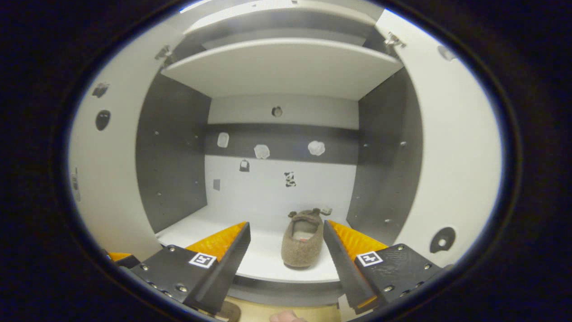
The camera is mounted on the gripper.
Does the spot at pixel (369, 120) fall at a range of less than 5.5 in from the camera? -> no
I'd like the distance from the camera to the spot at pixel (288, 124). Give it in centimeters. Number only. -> 41.1
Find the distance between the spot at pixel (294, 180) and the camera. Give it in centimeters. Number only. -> 42.4
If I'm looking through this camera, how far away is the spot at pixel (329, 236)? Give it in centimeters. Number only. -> 12.0
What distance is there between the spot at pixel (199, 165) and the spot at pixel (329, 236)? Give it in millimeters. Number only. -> 448
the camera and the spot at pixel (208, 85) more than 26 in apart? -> no
